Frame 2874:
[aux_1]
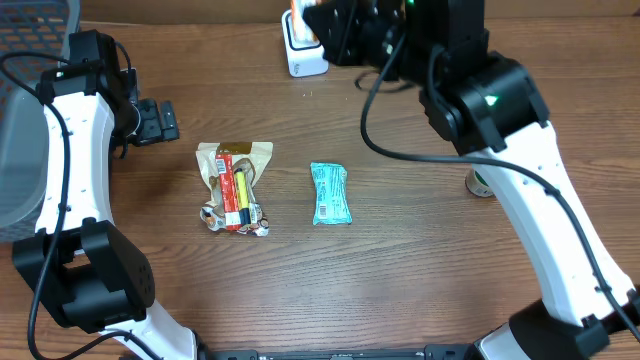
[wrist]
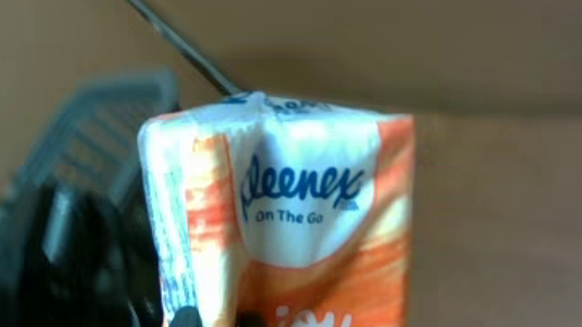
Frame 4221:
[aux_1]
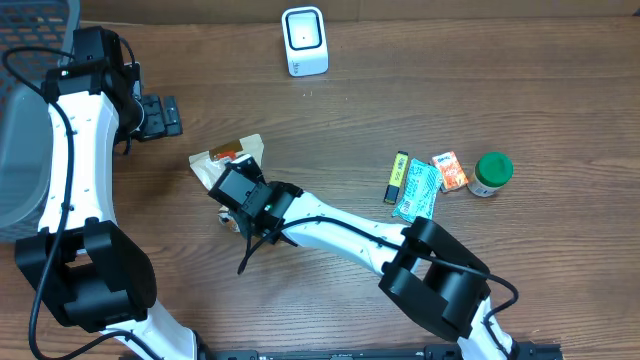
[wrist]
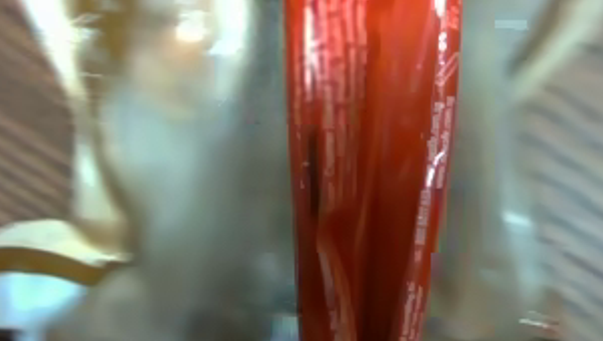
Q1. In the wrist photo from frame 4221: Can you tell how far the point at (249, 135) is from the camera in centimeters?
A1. around 13.4 cm

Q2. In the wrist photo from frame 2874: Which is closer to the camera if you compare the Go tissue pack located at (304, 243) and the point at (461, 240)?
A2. the Go tissue pack located at (304, 243)

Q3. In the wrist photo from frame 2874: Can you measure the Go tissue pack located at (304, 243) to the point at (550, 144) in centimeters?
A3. around 55.1 cm

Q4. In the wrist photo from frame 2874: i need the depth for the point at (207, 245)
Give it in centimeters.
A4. around 8.3 cm

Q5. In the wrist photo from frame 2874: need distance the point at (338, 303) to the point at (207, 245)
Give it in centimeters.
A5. around 3.1 cm

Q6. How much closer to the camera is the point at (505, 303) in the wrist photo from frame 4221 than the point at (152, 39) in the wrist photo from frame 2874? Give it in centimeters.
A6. 88.3 cm

